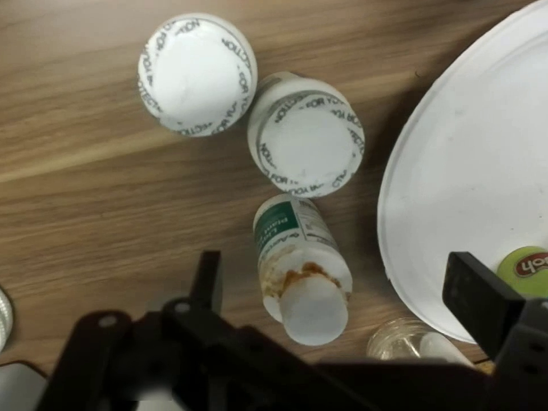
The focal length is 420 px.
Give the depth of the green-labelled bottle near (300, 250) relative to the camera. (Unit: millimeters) 183 millimetres
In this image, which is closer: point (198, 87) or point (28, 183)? Point (198, 87)
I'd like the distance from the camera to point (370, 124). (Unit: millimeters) 240 millimetres
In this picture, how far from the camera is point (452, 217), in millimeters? 264 millimetres
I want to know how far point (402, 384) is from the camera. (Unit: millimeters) 90 millimetres
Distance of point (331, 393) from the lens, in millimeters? 76 millimetres
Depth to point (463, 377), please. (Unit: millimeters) 93 millimetres
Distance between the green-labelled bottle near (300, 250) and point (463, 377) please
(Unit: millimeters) 96 millimetres
